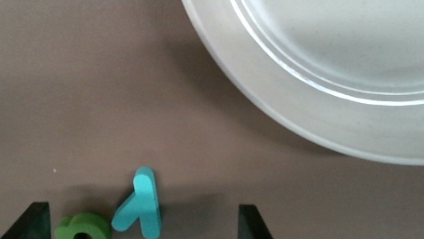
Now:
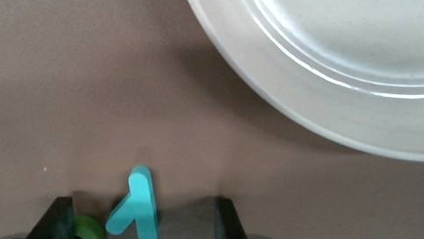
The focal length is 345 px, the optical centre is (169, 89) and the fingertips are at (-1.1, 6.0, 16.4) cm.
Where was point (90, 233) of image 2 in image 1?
[97, 229]
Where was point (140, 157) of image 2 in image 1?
[140, 153]
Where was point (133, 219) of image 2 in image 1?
[137, 216]
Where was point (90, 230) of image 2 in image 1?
[96, 227]
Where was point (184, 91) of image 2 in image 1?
[178, 88]
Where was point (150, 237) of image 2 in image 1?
[153, 233]
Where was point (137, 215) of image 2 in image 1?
[141, 212]
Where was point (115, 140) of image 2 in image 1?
[117, 138]
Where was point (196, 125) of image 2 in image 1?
[192, 124]
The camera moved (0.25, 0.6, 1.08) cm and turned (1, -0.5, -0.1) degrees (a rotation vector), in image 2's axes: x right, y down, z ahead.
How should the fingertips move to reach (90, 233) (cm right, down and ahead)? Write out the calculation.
In image 1: (97, 229)
Lens distortion: small
Without the rotation = (97, 229) rotated by (-1, 0.5, 0.1) degrees = (99, 236)
Parallax in x = 99 − 90 = 9 px, too small to triangulate
Estimated depth ≈ 15.4 cm
Right of the camera = (x − centre x) × depth / focal length = (90 − 169) × 15.4 / 345 = -3.5 cm
Down from the camera = (y − centre y) × depth / focal length = (233 − 89) × 15.4 / 345 = 6.4 cm
Offset = (right, down, depth) − fingertips = (-3.5, 6.4, 15.4) − (-1.1, 6.0, 16.4) = (-2.4, 0.4, -1.0) cm
If I closed now, would that point be between the fingertips? maybe
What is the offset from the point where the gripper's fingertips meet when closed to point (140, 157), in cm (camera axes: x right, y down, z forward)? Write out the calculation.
In image 1: (140, 153)
Lens distortion: small
Without the rotation = (140, 153) rotated by (-1, 0.5, 0.1) degrees = (143, 159)
Parallax in x = 143 − 140 = 3 px, too small to triangulate
Estimated depth ≈ 15.2 cm
Right of the camera = (x − centre x) × depth / focal length = (140 − 169) × 15.2 / 345 = -1.3 cm
Down from the camera = (y − centre y) × depth / focal length = (157 − 89) × 15.2 / 345 = 3.0 cm
Offset = (right, down, depth) − fingertips = (-1.3, 3.0, 15.2) − (-1.1, 6.0, 16.4) = (-0.2, -3.0, -1.2) cm
If I closed now, would that point be between the fingertips? no
